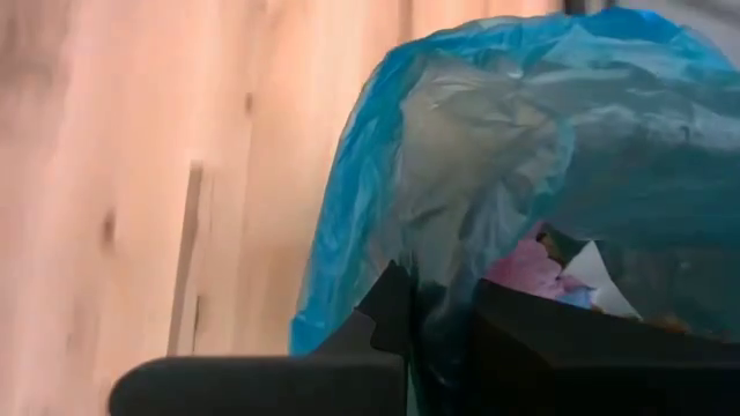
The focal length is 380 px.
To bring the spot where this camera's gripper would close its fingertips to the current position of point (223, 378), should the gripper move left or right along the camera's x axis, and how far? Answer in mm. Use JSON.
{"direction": "left", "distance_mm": 25}

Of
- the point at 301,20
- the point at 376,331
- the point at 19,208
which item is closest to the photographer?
the point at 376,331

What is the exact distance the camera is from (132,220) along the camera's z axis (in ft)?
0.924

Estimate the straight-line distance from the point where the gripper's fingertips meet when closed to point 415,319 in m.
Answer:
0.027

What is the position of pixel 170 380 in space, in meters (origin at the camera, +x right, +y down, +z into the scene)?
(-0.020, 0.017, 0.036)

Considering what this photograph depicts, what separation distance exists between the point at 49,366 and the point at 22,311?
0.043 metres

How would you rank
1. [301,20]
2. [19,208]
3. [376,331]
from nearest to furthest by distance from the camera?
[376,331] → [19,208] → [301,20]

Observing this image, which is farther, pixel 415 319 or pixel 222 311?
pixel 222 311

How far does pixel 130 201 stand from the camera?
0.927ft

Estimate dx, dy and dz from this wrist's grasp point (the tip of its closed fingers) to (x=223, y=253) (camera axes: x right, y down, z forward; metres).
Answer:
(-0.128, 0.015, 0.188)

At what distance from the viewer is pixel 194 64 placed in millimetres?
304

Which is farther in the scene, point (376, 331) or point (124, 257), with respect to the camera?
point (124, 257)

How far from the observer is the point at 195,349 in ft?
0.935

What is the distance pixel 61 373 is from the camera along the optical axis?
0.260 meters

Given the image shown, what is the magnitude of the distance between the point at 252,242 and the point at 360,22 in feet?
0.731

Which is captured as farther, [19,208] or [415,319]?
[19,208]

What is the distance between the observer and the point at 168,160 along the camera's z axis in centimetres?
29.2

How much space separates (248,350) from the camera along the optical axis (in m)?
0.295

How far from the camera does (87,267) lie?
10.65 inches

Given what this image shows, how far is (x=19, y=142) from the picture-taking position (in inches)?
10.49

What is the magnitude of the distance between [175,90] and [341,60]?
14.2cm

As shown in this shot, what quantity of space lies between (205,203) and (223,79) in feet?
0.345

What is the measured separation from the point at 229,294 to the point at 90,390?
112 mm

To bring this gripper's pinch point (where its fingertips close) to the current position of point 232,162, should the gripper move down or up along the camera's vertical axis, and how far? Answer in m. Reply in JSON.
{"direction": "up", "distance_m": 0.058}

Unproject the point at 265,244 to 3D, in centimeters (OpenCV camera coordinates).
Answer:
(-8.7, 2.7, 30.7)

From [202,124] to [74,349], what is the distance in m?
0.189

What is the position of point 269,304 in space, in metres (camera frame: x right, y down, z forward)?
(-0.082, 0.076, 0.303)
